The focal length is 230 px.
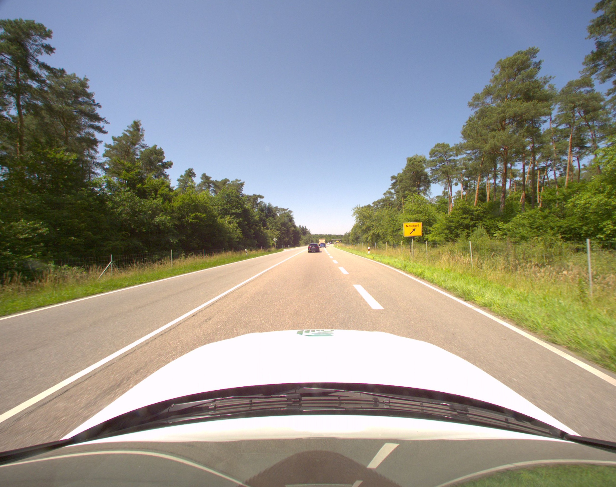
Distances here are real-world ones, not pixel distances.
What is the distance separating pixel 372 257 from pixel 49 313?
18.4 meters

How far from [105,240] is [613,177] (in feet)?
126

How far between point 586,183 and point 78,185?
3948 cm

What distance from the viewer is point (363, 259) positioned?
1990 centimetres

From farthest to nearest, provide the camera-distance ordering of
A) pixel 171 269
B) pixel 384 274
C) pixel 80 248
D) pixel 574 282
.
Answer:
pixel 80 248, pixel 171 269, pixel 384 274, pixel 574 282

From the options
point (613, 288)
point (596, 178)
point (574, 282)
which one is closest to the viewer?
point (613, 288)

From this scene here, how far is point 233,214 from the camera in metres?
40.7

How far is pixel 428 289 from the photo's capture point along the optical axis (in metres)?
7.24

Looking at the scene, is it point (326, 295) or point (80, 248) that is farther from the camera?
point (80, 248)

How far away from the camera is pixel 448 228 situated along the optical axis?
29.3 metres

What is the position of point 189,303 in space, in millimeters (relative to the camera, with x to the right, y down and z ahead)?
(-3187, 1571, 5956)

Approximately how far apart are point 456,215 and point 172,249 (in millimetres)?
32075

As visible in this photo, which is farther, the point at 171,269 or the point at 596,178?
the point at 596,178

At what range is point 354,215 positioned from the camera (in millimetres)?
39872

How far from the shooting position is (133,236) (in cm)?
2126

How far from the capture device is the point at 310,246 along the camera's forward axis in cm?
3592

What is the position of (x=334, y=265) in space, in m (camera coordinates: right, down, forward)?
(1.51, 1.52, 15.62)

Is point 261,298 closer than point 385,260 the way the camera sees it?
Yes

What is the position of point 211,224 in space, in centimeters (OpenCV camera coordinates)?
(-1307, -229, 2987)

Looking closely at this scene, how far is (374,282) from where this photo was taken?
8.63 m

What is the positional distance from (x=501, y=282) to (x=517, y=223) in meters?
16.6

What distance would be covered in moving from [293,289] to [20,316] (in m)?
6.36

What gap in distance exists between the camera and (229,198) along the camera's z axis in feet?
133
